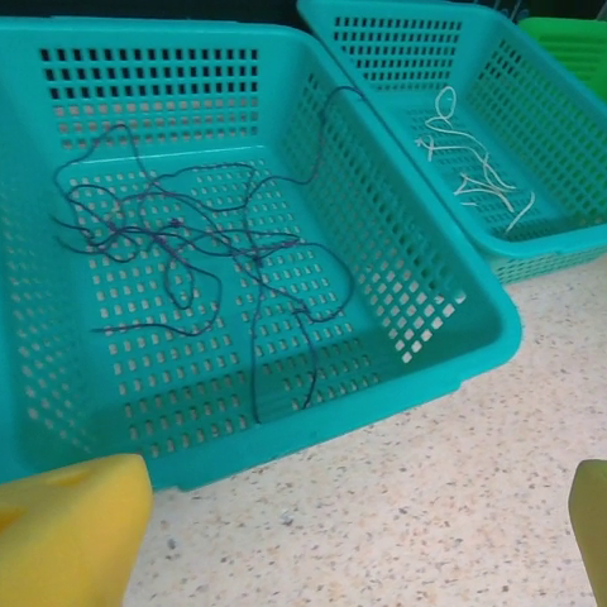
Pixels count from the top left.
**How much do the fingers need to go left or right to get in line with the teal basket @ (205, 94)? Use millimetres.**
left 136 millimetres

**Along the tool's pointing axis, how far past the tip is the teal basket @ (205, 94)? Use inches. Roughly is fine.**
about 15 inches

